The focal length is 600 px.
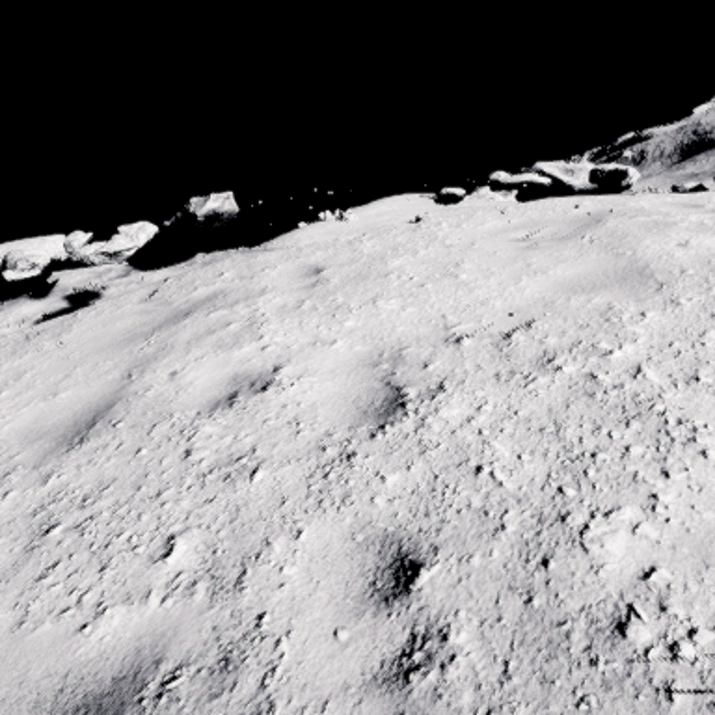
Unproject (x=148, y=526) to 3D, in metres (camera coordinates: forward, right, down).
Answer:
(3.05, -1.04, 0.84)

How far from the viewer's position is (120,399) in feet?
14.8

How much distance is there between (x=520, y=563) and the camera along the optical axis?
2.23 m

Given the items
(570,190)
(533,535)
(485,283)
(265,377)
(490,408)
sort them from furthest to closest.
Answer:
(570,190) → (485,283) → (265,377) → (490,408) → (533,535)

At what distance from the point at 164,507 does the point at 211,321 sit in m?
2.58

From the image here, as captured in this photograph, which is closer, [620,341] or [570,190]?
[620,341]

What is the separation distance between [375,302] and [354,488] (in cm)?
247

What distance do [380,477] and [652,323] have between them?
2019mm

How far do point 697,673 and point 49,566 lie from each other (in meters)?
2.82

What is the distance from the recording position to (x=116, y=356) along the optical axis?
5.35 metres

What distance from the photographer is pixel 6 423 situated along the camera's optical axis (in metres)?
4.75

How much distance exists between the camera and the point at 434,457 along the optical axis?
3.02m

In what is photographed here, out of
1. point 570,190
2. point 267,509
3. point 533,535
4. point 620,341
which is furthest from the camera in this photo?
point 570,190

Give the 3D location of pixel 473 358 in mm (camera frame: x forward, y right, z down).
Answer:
(3895, 779, 8)

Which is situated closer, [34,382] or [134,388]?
[134,388]

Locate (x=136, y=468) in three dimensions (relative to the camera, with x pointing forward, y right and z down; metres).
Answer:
(3.58, -1.28, 0.65)

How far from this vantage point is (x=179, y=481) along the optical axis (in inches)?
131

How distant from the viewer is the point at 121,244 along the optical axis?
7.56 metres

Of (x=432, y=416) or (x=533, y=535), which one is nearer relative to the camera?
(x=533, y=535)

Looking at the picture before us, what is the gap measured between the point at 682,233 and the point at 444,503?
3.66 metres

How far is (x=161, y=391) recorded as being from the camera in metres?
4.42

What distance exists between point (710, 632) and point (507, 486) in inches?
39.6

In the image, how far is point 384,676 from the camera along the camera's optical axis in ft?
6.47
